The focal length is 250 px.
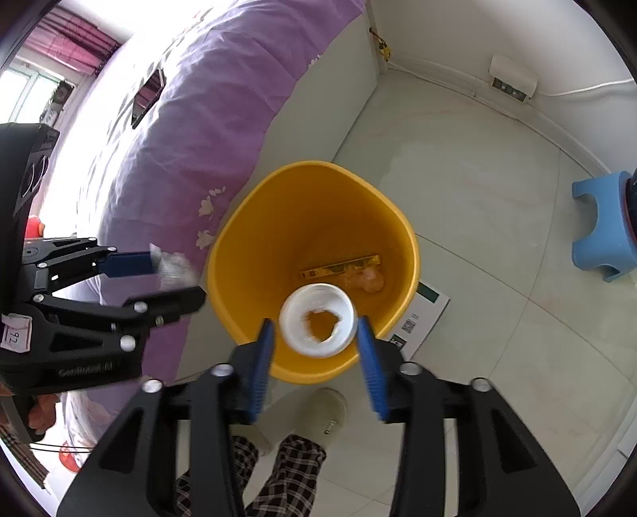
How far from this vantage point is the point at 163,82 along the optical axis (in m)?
0.216

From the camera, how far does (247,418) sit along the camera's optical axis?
6.4 cm

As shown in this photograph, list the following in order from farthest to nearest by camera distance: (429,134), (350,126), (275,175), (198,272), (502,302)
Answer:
(350,126) → (429,134) → (502,302) → (198,272) → (275,175)

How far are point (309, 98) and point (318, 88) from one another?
37 millimetres

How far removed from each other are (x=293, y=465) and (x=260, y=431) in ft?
0.881

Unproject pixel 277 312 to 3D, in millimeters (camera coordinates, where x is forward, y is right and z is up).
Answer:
(366, -62, -78)

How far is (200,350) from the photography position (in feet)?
1.380

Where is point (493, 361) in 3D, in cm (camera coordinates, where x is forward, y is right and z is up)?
(46.1, 44.4, -25.2)

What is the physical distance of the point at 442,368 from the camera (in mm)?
503

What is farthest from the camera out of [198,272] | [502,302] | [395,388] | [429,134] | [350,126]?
[350,126]

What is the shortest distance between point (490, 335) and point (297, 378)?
20.28 inches

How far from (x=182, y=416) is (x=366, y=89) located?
79.1 cm

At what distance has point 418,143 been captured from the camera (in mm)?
577

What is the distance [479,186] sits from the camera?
518mm

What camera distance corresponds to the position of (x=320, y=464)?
1.452ft

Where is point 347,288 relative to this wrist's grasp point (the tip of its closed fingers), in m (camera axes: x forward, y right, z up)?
(0.308, 0.053, -0.011)

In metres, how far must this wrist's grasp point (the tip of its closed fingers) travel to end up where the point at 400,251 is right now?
0.185

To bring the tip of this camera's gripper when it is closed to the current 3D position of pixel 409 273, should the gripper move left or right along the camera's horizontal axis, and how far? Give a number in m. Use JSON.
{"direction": "right", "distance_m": 0.087}

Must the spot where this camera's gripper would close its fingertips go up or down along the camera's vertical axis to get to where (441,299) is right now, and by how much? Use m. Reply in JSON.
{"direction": "down", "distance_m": 0.032}

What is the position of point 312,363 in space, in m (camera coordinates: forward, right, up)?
(0.259, -0.006, -0.114)

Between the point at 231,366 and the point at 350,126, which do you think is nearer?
the point at 231,366

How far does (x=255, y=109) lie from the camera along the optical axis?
267mm

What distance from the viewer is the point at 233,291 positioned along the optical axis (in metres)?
0.299

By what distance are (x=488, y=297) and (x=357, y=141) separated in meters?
0.544

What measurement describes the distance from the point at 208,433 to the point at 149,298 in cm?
8.5

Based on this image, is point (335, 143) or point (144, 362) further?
point (335, 143)

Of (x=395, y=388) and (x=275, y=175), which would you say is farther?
(x=275, y=175)
